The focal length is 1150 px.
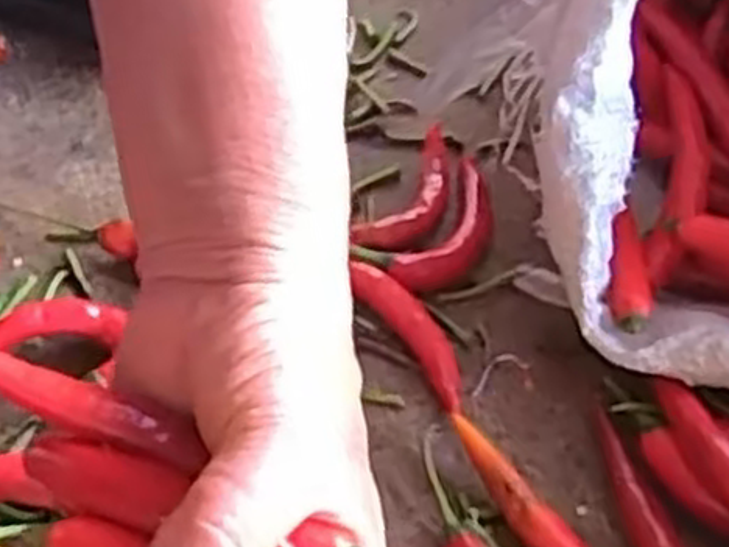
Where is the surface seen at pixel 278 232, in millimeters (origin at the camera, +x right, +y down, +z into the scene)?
(-22, -10, 293)

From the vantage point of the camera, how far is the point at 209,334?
11.25 inches

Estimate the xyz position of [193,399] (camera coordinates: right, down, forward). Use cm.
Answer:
(-4.3, 3.1, 28.5)

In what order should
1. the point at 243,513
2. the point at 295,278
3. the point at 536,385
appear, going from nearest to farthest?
1. the point at 243,513
2. the point at 295,278
3. the point at 536,385

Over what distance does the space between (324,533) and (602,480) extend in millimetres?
199

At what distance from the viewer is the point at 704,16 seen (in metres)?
0.526

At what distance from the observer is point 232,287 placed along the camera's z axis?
28.6 centimetres

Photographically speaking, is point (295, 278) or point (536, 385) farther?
point (536, 385)

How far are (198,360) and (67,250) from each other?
22.6 centimetres

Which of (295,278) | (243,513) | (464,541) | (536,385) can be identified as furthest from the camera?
(536,385)

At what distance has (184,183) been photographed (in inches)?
11.84

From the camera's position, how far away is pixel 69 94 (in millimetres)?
563

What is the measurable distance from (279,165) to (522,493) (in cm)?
18.5

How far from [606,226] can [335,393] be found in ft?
0.647

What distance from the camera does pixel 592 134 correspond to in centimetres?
44.2

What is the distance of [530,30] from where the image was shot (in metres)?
0.483

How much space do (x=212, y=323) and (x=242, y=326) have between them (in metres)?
0.011

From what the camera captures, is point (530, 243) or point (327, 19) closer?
point (327, 19)

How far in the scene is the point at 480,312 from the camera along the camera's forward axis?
1.621 ft

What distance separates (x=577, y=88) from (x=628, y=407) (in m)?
0.126

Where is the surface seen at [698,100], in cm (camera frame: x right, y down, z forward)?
(14.4, -7.4, 49.9)

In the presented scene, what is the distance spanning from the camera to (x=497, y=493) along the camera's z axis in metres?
0.426
